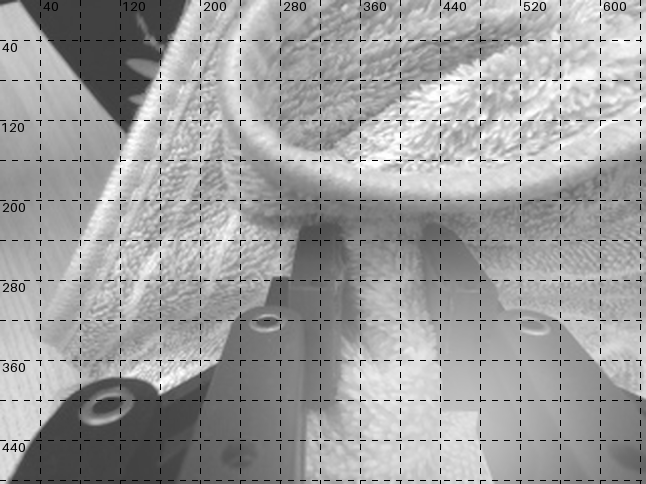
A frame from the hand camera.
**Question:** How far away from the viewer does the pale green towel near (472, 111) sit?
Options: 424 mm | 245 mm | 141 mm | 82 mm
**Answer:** 82 mm

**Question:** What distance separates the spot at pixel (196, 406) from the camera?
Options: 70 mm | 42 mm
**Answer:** 70 mm

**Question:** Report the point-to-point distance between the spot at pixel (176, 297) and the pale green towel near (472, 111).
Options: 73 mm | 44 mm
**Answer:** 73 mm

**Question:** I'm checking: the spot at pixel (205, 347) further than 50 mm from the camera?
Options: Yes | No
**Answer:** Yes

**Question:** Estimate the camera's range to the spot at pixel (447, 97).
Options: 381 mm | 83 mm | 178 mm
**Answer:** 83 mm

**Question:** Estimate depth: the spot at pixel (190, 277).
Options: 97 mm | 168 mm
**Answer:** 97 mm

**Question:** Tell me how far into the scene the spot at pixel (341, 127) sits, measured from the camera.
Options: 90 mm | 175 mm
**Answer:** 90 mm

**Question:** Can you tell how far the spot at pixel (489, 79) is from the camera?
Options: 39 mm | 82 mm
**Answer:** 82 mm

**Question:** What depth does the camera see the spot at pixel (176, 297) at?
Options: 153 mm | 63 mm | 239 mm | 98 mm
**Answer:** 98 mm

